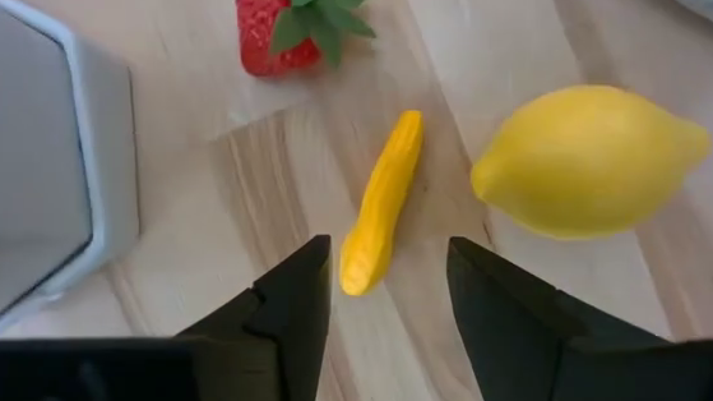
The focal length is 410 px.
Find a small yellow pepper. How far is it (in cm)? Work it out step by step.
Location: (382, 215)
Edges: (354, 295), (407, 111)
Apparent size = sqrt((407 - 354)**2 + (295 - 111)**2) = 191 px
Physical size ~ 6.4 cm
Depth = focal length * physical size / apparent size = 410 * 6.4 / 191 = 13.7 cm
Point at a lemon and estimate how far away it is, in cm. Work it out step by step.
Location: (589, 160)
Edges: (544, 234), (632, 93)
Apparent size = sqrt((632 - 544)**2 + (234 - 93)**2) = 166 px
Physical size ~ 4.4 cm
Depth = focal length * physical size / apparent size = 410 * 4.4 / 166 = 10.9 cm
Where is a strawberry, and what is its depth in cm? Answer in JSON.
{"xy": [283, 22], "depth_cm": 11.3}
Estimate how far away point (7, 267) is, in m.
0.11
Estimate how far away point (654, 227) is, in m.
0.14
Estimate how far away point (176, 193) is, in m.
0.15
